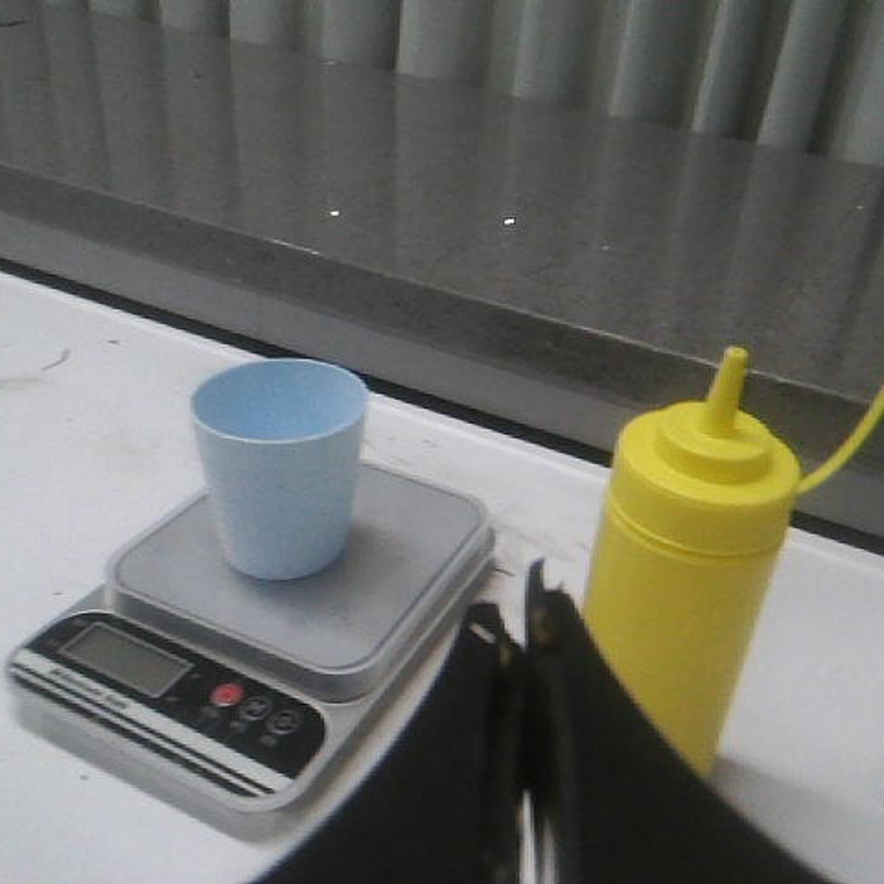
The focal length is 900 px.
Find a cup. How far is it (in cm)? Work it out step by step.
Pixel: (279, 422)
Edge pixels: (279, 360), (279, 579)
Size in pixels = 579 - 360 = 219 px
True size ≈ 10.0 cm
Distance from the camera = focal length * true size / size in pixels = 900 * 10.0 / 219 = 41.1 cm
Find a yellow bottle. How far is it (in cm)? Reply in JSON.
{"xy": [704, 487], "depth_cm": 28.7}
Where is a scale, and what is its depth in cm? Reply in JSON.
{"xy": [201, 680], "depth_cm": 38.0}
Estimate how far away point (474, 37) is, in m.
1.20
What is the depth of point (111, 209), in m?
0.69
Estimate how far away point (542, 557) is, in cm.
51.0
